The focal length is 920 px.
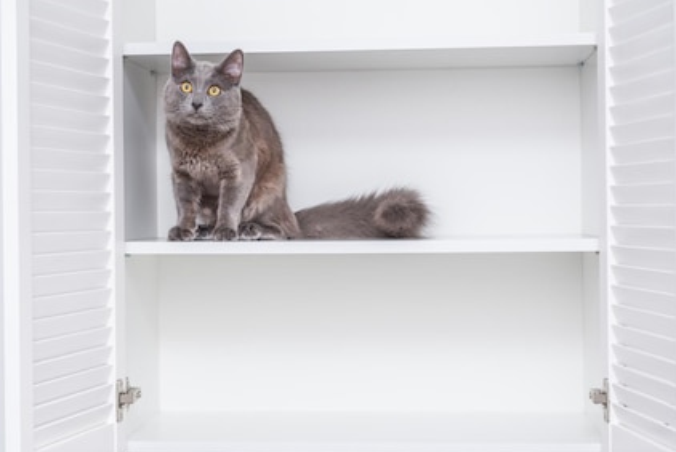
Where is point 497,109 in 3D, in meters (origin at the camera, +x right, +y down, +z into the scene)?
(0.31, -0.23, 1.82)

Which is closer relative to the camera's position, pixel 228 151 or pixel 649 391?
pixel 649 391

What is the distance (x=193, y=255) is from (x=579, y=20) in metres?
0.88

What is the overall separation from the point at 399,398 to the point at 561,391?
0.31 meters

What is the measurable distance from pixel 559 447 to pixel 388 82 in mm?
759

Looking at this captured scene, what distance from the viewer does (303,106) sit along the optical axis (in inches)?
72.5

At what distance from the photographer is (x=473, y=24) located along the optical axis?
182 centimetres

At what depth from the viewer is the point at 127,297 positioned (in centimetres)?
159

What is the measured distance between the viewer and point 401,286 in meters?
1.84

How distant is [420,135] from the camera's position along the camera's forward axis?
6.00ft

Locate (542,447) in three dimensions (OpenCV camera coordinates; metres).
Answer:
(0.33, 0.36, 1.52)

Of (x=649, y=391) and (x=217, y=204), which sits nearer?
(x=649, y=391)

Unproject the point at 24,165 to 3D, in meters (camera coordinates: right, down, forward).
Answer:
(-0.43, -0.08, 1.24)

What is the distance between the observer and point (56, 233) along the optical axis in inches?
52.5

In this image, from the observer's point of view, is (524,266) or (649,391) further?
(524,266)

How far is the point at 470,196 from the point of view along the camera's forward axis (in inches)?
71.9

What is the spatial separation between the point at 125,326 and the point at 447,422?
24.0 inches

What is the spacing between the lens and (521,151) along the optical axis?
1820 millimetres

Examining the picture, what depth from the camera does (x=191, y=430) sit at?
1.64 metres

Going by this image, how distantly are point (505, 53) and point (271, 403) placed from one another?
81 cm

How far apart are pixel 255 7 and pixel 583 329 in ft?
2.97
